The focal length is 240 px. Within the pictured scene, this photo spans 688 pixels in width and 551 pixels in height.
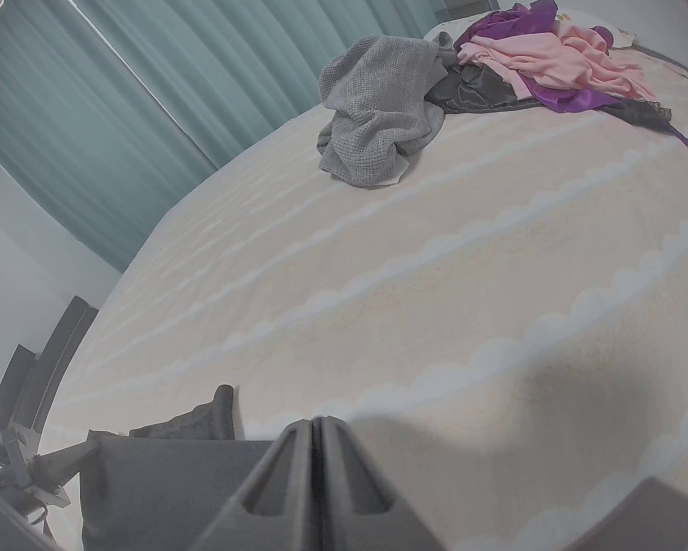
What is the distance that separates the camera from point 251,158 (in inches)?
29.83

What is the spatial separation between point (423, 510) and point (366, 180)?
0.241 m

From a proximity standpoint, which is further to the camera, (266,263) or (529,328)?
(266,263)

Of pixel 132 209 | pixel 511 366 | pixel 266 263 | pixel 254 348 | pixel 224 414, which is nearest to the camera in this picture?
pixel 511 366

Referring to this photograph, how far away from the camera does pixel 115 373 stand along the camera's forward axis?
25.8 cm

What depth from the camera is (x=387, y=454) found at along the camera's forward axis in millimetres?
91

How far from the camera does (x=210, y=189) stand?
2.549 ft

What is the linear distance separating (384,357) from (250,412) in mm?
92

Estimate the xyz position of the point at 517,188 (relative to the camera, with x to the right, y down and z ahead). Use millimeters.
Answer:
(129, -65, 158)

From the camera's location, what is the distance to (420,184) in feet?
0.686

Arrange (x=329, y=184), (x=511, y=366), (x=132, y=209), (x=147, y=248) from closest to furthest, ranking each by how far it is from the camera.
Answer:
1. (x=511, y=366)
2. (x=329, y=184)
3. (x=147, y=248)
4. (x=132, y=209)

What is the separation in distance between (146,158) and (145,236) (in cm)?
69.3

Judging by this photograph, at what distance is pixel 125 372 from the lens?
239mm

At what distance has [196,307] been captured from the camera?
0.249m

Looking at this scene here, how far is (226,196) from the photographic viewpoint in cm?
53.9

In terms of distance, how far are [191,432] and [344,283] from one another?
15.3 centimetres

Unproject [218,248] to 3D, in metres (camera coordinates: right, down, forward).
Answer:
(-0.184, -0.043, 0.330)

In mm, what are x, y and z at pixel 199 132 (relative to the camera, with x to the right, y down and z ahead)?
(-824, -876, 1177)

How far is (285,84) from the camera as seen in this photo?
3.586 feet

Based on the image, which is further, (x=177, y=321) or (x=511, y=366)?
(x=177, y=321)

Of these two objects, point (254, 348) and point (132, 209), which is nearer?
point (254, 348)

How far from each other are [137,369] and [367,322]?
12.08 inches

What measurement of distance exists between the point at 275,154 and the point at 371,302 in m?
0.573
